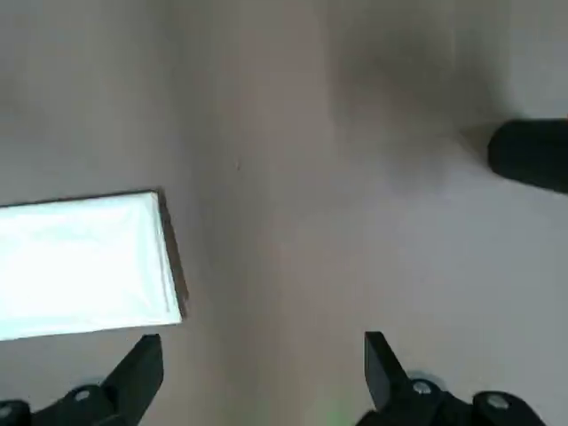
Range to the surface at (303, 51)?
[A] 78 cm
[B] 51 cm
[C] 33 cm
[D] 21 cm
[B] 51 cm
closer one? the surface at (135, 341) / the surface at (26, 135)
[A] the surface at (26, 135)
[B] the surface at (135, 341)
[A] the surface at (26, 135)
I'd like the distance from the camera to the surface at (88, 84).
[A] 14 cm
[B] 27 cm
[C] 7 cm
[D] 52 cm
[D] 52 cm
Q: distance between the surface at (88, 84) and the surface at (26, 135)?
[A] 51 cm
[B] 13 cm
[C] 26 cm
[B] 13 cm
What is the Euclidean distance between the surface at (340, 193) and the surface at (135, 341)?
[A] 73 cm
[B] 47 cm
[C] 30 cm
[D] 19 cm
[B] 47 cm
For the surface at (340, 193) and the surface at (153, 385), whose distance to the camera is larger?
[A] the surface at (153, 385)
[B] the surface at (340, 193)
[B] the surface at (340, 193)
